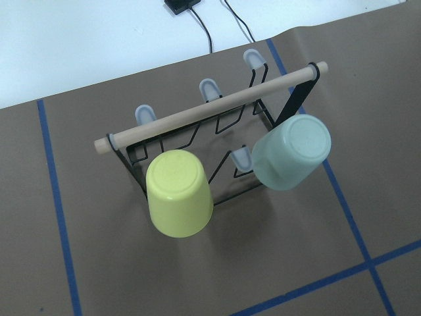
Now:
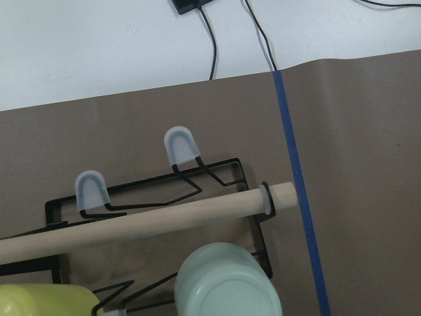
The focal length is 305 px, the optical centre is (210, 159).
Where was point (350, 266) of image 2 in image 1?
[343, 152]
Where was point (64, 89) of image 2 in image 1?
[94, 80]
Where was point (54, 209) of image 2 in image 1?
[130, 153]
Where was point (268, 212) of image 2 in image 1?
[314, 78]
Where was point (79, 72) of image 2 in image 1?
[103, 65]
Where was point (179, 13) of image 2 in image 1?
[175, 13]
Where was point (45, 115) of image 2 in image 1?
[104, 89]
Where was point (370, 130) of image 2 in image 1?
[335, 67]
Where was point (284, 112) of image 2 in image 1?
[279, 64]
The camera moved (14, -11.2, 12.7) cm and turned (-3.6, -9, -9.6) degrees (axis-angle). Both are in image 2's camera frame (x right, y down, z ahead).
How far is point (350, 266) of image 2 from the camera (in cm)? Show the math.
In image 1: (343, 152)
Lens distortion: small
Without the rotation = (343, 152) rotated by (3.6, 9, 9.6) degrees = (406, 160)
Parallax in y = 160 − 266 = -106 px
Pixels from centre = 160 − 159 = 1 px
Depth = (focal length × move down − pixels from centre × move ahead) / parallax = (305 × (-11.2) − 1 × 12.7) / (-106) = (-3416 − 12.7) / (-106) = -3428.7 / (-106) = 32.3 cm
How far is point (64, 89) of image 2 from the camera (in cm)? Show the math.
In image 1: (94, 80)
Lens distortion: small
Without the rotation = (94, 80) rotated by (3.6, 9, 9.6) degrees = (160, 49)
Parallax in x = 160 − 64 = 96 px
Pixels from centre = 160 − 210 = -50 px
Depth = (focal length × move right − pixels from centre × move ahead) / parallax = (305 × 14 − (-50) × 12.7) / 96 = (4270 − (-635)) / 96 = 4905 / 96 = 51.1 cm
